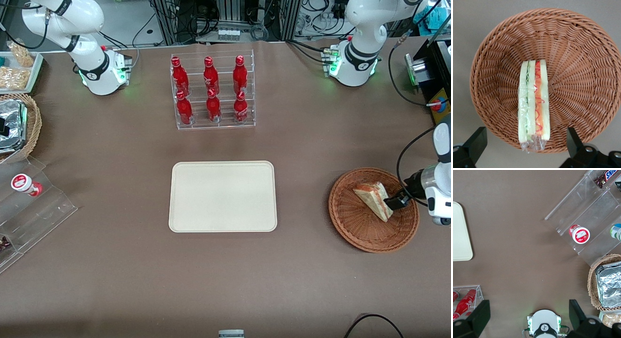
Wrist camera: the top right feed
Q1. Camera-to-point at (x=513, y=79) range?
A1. About 30.2 cm.

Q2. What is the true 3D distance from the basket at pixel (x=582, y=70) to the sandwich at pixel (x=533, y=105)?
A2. About 13.8 cm.

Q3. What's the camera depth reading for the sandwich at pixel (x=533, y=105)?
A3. About 21.9 cm.

